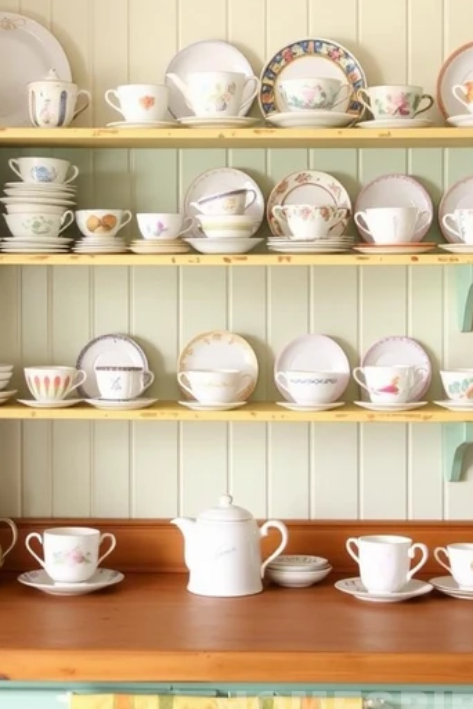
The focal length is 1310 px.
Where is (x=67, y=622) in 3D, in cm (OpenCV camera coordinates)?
(-28, 45, 222)

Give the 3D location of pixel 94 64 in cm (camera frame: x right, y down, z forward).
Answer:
(-28, -57, 257)

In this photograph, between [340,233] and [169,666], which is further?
[340,233]

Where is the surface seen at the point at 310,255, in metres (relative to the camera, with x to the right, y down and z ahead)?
(0.13, -0.18, 2.37)

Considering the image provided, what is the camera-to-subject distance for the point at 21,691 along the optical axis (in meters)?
2.07

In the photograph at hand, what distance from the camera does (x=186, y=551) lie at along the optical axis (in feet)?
8.01

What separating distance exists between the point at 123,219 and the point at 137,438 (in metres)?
0.45

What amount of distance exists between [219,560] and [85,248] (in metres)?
0.62

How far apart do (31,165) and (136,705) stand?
39.2 inches

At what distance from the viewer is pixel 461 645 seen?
2.08 meters

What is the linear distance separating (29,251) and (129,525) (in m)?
0.59

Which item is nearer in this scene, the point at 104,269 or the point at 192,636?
the point at 192,636

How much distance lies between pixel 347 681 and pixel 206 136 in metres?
0.97

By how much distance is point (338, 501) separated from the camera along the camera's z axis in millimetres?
2612

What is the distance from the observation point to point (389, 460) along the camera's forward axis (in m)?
2.61

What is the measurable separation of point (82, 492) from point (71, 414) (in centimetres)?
29

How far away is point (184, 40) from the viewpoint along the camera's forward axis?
2.56m

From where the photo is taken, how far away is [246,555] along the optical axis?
238cm

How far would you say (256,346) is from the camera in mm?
2595

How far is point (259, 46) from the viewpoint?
256cm

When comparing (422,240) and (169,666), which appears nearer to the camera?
(169,666)
